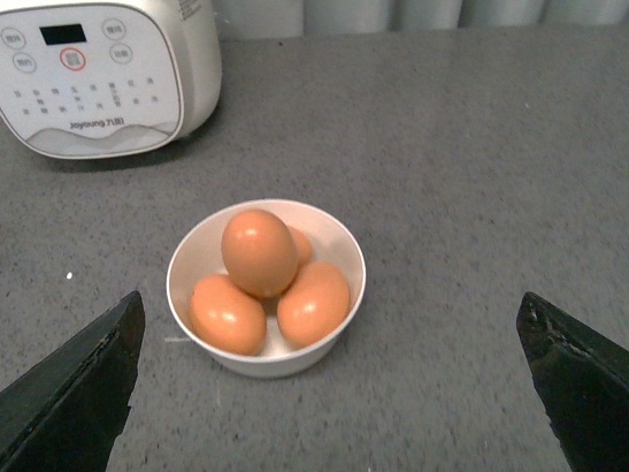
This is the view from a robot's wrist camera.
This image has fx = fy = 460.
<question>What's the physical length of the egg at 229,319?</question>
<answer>5.1 cm</answer>
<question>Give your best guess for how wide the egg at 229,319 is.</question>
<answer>3.5 cm</answer>
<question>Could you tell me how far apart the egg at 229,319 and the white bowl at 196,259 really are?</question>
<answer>5.5 cm</answer>
